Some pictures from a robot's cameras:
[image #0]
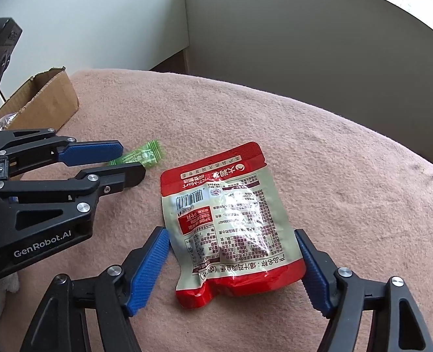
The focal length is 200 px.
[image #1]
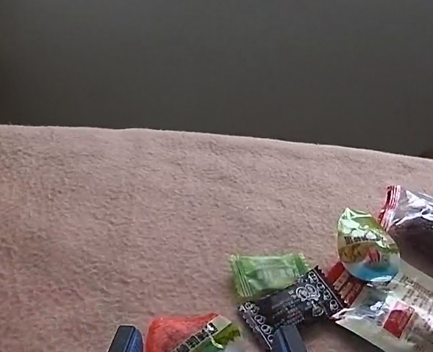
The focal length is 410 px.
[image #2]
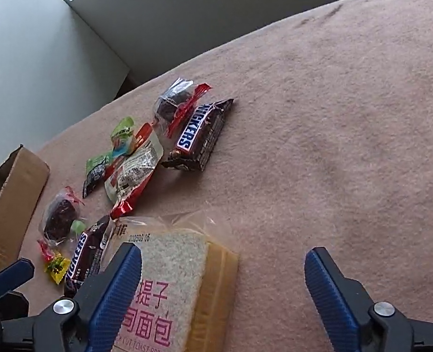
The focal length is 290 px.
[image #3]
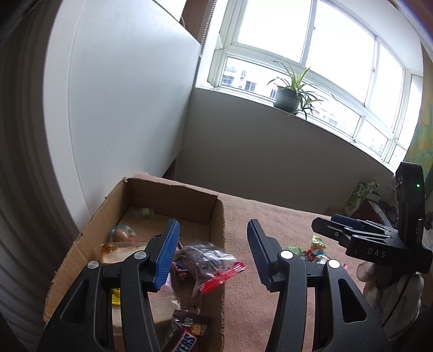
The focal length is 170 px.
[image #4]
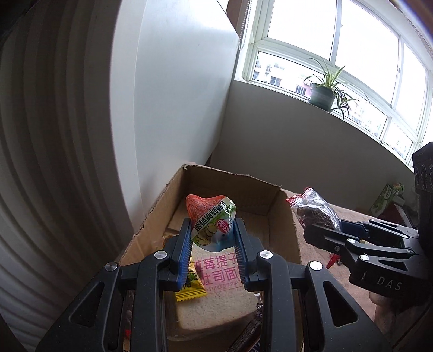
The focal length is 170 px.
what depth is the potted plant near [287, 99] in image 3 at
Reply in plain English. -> From where the picture was taken, the potted plant near [287, 99] in image 3 is about 69.9 centimetres away.
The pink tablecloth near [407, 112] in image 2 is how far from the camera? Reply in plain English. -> The pink tablecloth near [407, 112] in image 2 sits 14.8 centimetres from the camera.
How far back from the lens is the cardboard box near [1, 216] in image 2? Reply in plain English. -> The camera is separated from the cardboard box near [1, 216] in image 2 by 32.6 centimetres.
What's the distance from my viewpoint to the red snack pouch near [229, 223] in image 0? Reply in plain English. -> The range from the camera to the red snack pouch near [229, 223] in image 0 is 11.1 centimetres.
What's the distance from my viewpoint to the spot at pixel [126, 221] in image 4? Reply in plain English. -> From where the picture was taken, the spot at pixel [126, 221] in image 4 is about 19.4 centimetres away.
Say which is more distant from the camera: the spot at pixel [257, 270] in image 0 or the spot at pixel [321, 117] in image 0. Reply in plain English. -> Of the spot at pixel [257, 270] in image 0 and the spot at pixel [321, 117] in image 0, the one sitting further away is the spot at pixel [321, 117] in image 0.
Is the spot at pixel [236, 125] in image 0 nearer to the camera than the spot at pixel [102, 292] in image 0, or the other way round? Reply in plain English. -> Out of the spot at pixel [102, 292] in image 0 and the spot at pixel [236, 125] in image 0, closest to the camera is the spot at pixel [102, 292] in image 0.
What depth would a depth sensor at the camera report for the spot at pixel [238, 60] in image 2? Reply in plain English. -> In camera coordinates, the spot at pixel [238, 60] in image 2 has a depth of 28.3 centimetres.
